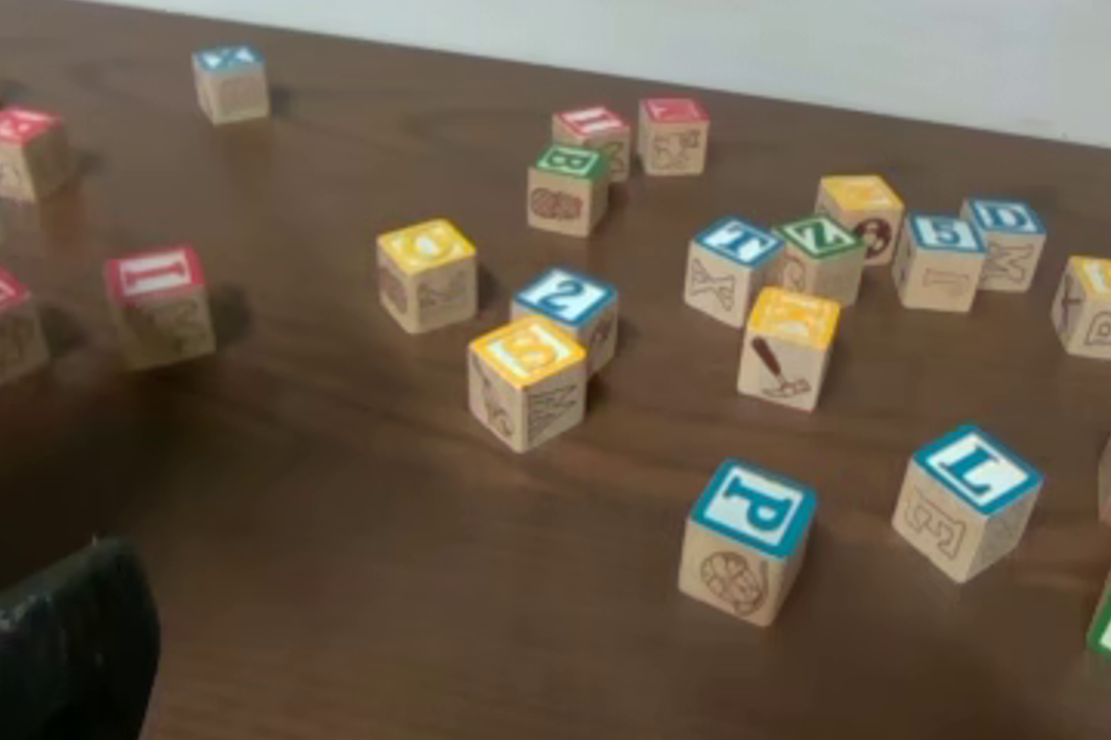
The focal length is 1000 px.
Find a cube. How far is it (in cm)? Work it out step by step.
Location: (745, 538)
Edge pixels: (718, 606), (771, 475)
Size in the image = √((771 - 718)² + (606 - 475)²) = 141 px
True size ≈ 4.1 cm
Distance from the camera = focal length × true size / size in the image = 1000 × 4.1 / 141 = 29.1 cm
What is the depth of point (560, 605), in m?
0.292
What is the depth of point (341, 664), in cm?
27.0
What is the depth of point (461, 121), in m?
0.555
